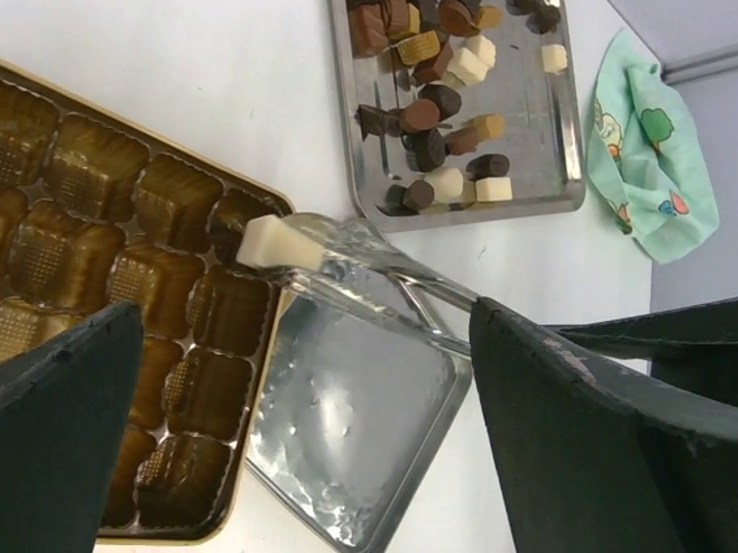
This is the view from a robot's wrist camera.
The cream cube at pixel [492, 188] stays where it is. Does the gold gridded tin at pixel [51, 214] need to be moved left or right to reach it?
right
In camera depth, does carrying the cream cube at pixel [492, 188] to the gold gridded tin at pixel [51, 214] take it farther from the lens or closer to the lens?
closer
